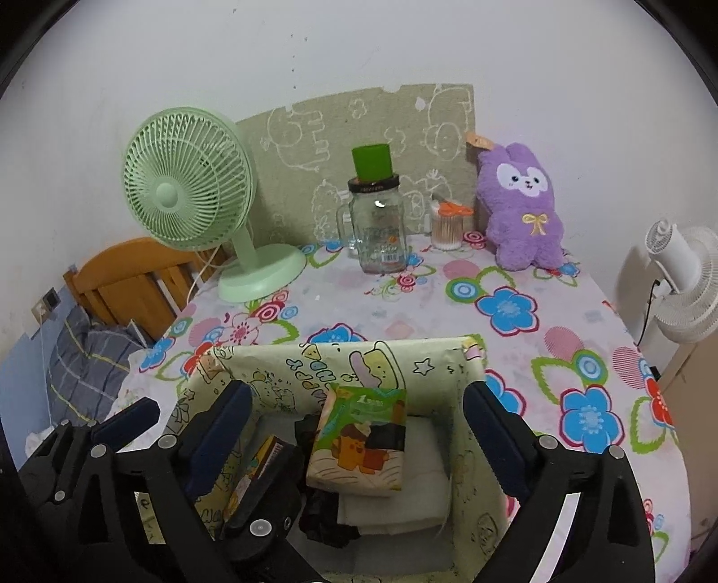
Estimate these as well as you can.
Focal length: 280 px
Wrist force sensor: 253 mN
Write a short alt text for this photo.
A robot gripper hovers over a patterned storage bin on a table with a flowery cover.
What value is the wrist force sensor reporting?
The wrist force sensor reports 253 mN.
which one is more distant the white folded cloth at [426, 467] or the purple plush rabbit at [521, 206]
the purple plush rabbit
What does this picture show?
It shows a gripper above a lined bin of small items, with a fan, a glass jar and a plush toy further back on the table.
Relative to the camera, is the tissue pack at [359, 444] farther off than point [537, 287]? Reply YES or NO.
NO
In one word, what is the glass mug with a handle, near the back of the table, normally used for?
Drinking
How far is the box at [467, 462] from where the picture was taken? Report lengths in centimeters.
12.8 centimeters
